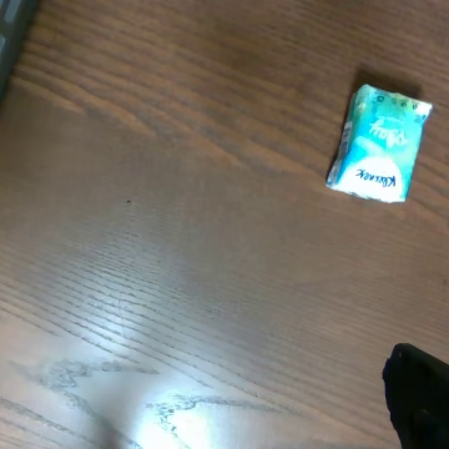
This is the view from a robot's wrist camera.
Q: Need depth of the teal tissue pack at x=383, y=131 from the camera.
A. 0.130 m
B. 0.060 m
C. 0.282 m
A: C
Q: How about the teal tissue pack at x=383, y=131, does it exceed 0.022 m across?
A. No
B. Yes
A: B
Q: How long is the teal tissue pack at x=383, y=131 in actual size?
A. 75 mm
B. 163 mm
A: A
